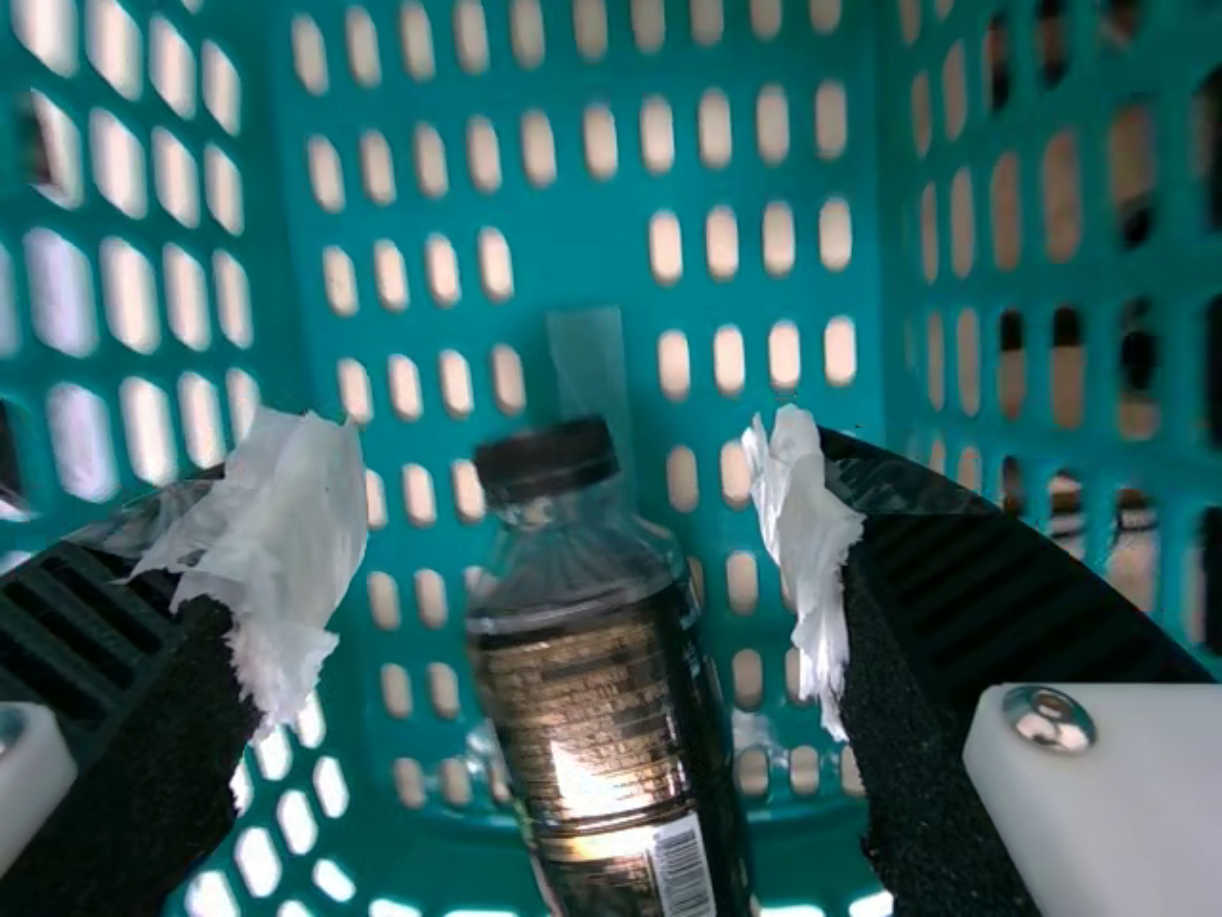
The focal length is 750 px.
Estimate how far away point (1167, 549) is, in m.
0.130
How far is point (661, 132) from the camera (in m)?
0.234
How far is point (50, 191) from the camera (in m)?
0.167
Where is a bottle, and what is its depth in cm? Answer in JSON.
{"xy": [600, 696], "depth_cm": 19.0}
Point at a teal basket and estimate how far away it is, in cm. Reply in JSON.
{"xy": [905, 218], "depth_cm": 21.7}
